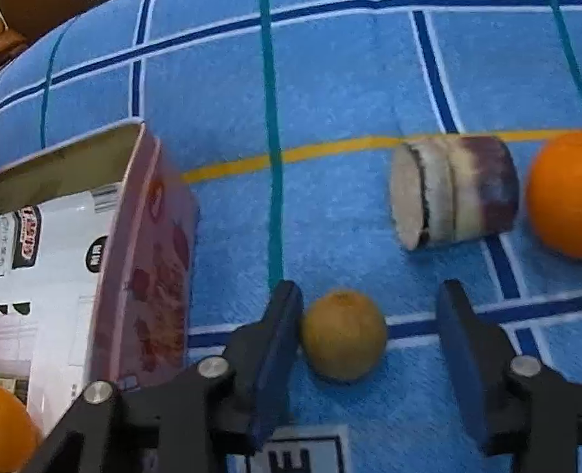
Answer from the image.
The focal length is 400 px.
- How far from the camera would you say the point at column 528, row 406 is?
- Maybe 0.063 m.
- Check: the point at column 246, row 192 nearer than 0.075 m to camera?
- no
